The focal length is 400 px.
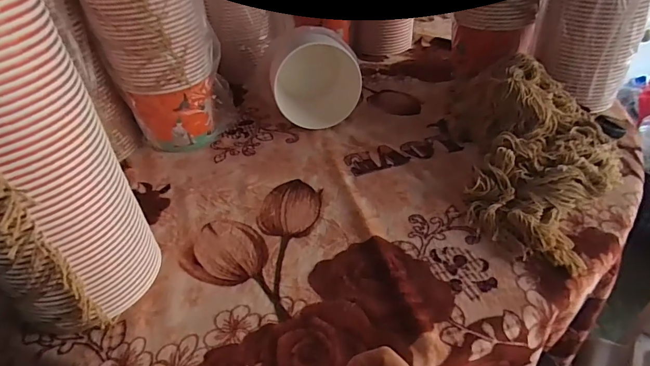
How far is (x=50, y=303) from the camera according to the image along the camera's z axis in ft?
1.40

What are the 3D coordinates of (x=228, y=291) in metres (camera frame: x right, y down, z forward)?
(-0.120, 0.136, 0.496)

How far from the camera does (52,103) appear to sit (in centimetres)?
37.5

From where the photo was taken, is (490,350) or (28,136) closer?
(28,136)

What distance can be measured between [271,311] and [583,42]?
2.207 feet

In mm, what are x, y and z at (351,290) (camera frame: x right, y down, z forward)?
(32, 132, 485)

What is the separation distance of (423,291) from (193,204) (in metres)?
0.38

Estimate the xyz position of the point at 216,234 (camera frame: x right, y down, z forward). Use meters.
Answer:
(-0.159, 0.075, 0.578)

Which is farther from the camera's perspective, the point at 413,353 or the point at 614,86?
the point at 614,86

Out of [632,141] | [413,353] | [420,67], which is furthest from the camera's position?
[420,67]

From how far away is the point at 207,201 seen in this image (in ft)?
2.09

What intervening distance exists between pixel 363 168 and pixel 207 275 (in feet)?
1.01

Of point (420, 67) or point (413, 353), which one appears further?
point (420, 67)

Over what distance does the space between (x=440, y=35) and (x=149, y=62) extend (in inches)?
30.58

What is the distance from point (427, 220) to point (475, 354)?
19.5cm

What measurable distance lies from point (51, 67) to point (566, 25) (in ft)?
2.49

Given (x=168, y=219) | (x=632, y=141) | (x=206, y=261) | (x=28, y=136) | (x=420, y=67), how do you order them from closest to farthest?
(x=28, y=136), (x=206, y=261), (x=168, y=219), (x=632, y=141), (x=420, y=67)

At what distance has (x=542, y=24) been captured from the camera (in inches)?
29.58

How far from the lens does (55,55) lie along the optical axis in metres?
0.37

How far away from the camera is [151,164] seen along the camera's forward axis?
735 mm

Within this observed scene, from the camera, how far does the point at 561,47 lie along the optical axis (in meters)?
0.70

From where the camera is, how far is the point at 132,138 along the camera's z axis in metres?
0.77

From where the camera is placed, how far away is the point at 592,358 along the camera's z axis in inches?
29.54
